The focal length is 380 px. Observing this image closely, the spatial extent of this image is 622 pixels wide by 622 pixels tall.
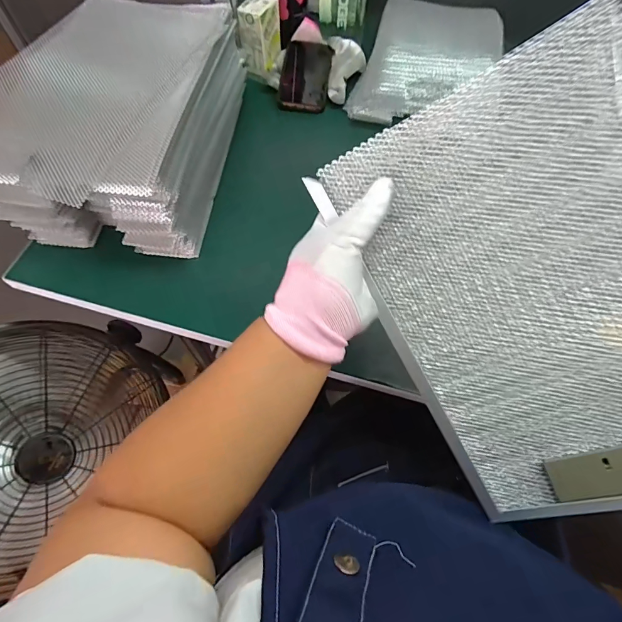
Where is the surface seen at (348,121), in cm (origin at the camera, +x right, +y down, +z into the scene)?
(6.4, -31.9, 64.1)

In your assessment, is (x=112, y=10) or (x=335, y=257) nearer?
(x=335, y=257)

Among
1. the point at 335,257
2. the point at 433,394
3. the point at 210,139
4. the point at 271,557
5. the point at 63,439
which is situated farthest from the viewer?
the point at 63,439

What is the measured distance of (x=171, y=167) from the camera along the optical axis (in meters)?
0.425

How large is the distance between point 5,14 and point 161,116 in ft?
5.119

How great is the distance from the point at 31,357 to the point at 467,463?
0.821 m

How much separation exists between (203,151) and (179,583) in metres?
0.478

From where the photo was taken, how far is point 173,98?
456 mm

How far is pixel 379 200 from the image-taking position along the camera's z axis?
0.266 m

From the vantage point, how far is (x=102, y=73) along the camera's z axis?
1.936ft

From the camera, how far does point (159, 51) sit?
2.013 ft

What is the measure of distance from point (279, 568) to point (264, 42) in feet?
2.352

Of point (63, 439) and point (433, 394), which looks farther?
point (63, 439)

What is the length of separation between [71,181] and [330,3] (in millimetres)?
546

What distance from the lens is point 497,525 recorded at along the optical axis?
32.2 centimetres

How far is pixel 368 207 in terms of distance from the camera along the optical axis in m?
0.268

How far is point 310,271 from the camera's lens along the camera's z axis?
260mm

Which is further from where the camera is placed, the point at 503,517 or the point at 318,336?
the point at 503,517

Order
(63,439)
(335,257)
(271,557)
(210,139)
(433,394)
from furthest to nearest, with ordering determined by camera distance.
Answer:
(63,439), (210,139), (433,394), (335,257), (271,557)

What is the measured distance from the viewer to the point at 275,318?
0.268 m

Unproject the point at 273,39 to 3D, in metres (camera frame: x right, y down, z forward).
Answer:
(-0.063, -0.460, 0.649)

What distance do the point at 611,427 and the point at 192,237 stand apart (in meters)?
0.474

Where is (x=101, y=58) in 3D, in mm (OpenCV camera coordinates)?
(-320, -386, 593)
